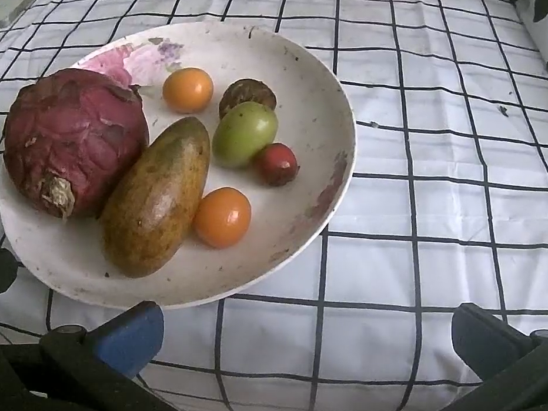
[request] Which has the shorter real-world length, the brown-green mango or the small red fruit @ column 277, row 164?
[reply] The small red fruit.
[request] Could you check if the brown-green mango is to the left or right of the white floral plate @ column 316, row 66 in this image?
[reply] Left.
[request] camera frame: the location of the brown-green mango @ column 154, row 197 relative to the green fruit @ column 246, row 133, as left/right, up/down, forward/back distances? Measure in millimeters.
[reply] Left by 31 millimetres; down by 33 millimetres; back by 49 millimetres.
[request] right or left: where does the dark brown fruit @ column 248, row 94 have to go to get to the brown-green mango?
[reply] Left.
